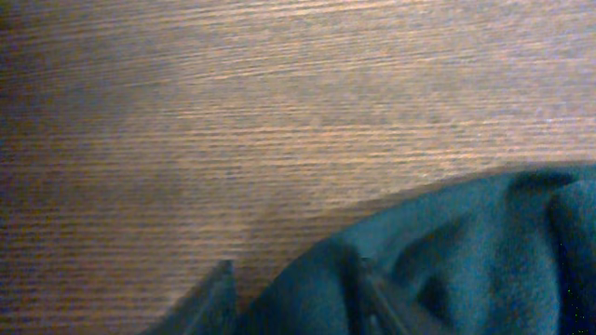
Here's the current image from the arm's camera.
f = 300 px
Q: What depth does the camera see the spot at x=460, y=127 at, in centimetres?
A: 11.8 centimetres.
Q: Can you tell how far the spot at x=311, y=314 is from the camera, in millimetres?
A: 92 millimetres.
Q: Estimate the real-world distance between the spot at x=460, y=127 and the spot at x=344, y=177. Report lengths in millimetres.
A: 50 millimetres.
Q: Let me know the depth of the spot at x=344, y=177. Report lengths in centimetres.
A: 11.5 centimetres.
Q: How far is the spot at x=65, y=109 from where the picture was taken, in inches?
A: 5.1 inches.
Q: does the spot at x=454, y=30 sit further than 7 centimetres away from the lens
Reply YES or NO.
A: YES.
